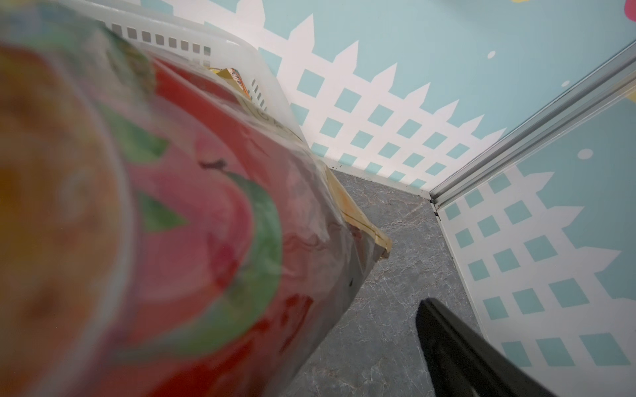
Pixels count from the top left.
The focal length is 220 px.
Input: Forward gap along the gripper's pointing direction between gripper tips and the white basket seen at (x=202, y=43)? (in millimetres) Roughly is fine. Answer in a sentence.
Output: I'd say 241 millimeters.
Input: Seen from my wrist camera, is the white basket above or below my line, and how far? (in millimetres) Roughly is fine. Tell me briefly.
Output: Target offset 118 millimeters up.
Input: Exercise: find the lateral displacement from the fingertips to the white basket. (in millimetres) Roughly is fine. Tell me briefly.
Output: 132 millimeters left, more or less.
